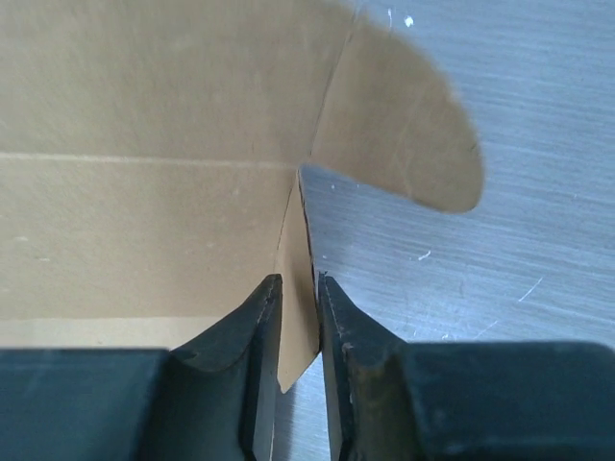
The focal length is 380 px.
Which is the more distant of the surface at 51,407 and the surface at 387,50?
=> the surface at 387,50
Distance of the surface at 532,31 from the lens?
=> approx. 321 millimeters
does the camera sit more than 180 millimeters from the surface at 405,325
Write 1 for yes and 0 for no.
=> 1
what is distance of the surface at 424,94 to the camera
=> approx. 330 millimeters
